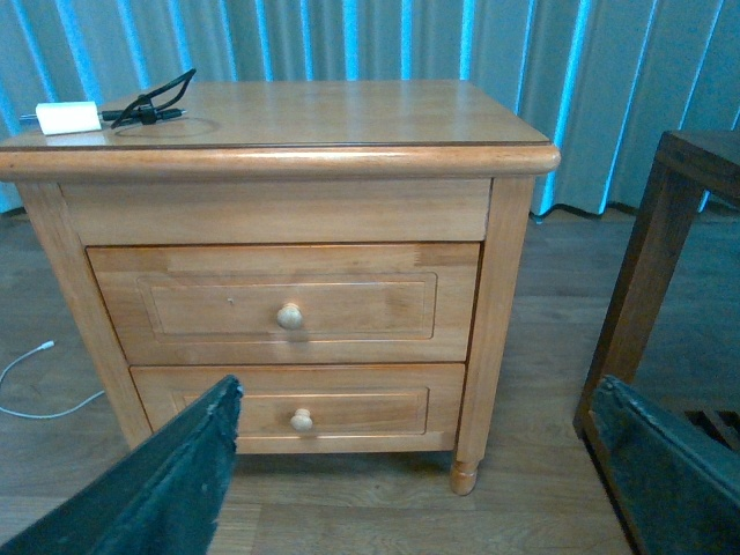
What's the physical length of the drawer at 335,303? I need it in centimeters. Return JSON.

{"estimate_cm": 37.2}

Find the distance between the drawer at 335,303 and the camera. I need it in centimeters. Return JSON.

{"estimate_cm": 46.8}

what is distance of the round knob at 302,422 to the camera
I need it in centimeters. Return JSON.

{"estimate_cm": 54.0}

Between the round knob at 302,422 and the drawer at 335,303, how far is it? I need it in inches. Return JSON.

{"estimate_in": 6.5}

